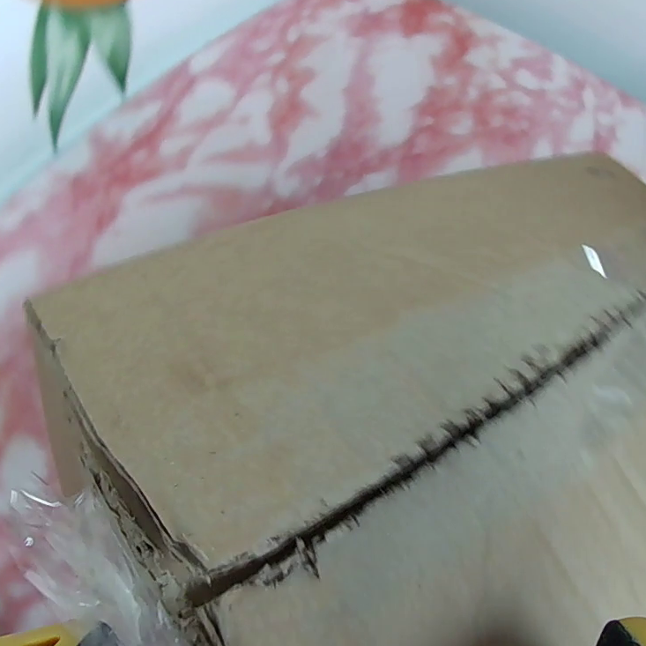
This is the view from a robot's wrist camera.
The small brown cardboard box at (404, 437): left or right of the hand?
Right.

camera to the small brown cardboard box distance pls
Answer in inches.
5 inches.

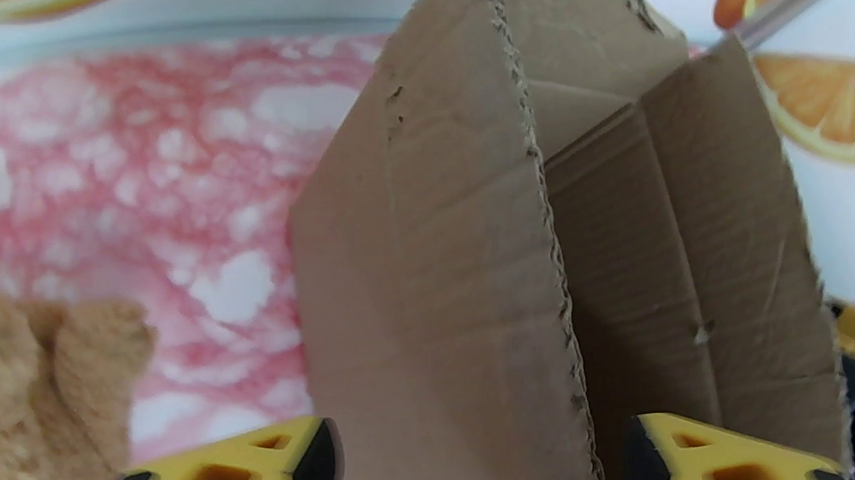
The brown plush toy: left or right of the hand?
Left.

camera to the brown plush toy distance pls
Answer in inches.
7 inches.

